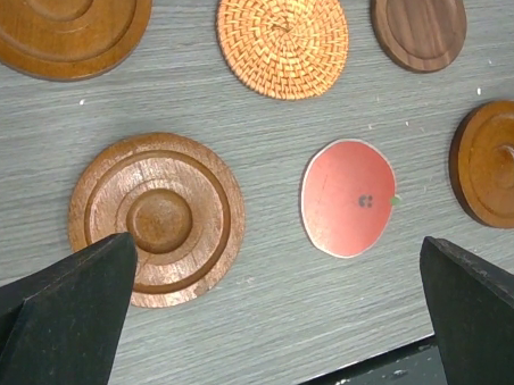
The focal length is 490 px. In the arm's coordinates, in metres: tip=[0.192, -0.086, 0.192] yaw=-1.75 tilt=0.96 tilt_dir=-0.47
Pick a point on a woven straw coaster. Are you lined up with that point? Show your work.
Woven straw coaster: pixel (283, 32)
Where the gripper would land if lowered vertically: (175, 218)
Error right in the picture ≈ 0.074 m
Error up in the picture ≈ 0.129 m
Picture right, in the arm's axes = (cos(yaw), sin(yaw)) = (cos(-1.75), sin(-1.75)) = (-0.178, -0.984)
Picture up, in the arm's axes = (-sin(yaw), cos(yaw)) = (0.984, -0.178)
Move = error right · picture right + error up · picture up = 0.074 · (-0.178, -0.984) + 0.129 · (0.984, -0.178) = (0.114, -0.096) m
New position = tip + move = (0.192, -0.086) + (0.114, -0.096) = (0.306, -0.182) m
Length of the move = √(0.114² + (-0.096)²) = 0.149 m
Lined up (within 0.02 m)? 0.149 ≥ 0.02, so no
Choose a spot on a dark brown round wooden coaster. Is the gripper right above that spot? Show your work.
Dark brown round wooden coaster: pixel (417, 1)
Where the gripper would land if lowered vertically: (175, 218)
Error right in the picture ≈ 0.188 m
Error up in the picture ≈ 0.167 m
Picture right, in the arm's axes = (cos(yaw), sin(yaw)) = (cos(-1.75), sin(-1.75)) = (-0.178, -0.984)
Picture up, in the arm's axes = (-sin(yaw), cos(yaw)) = (0.984, -0.178)
Move = error right · picture right + error up · picture up = 0.188 · (-0.178, -0.984) + 0.167 · (0.984, -0.178) = (0.131, -0.215) m
New position = tip + move = (0.192, -0.086) + (0.131, -0.215) = (0.323, -0.301) m
Length of the move = √(0.131² + (-0.215)²) = 0.252 m
Lined up (within 0.02 m)? 0.252 ≥ 0.02, so no
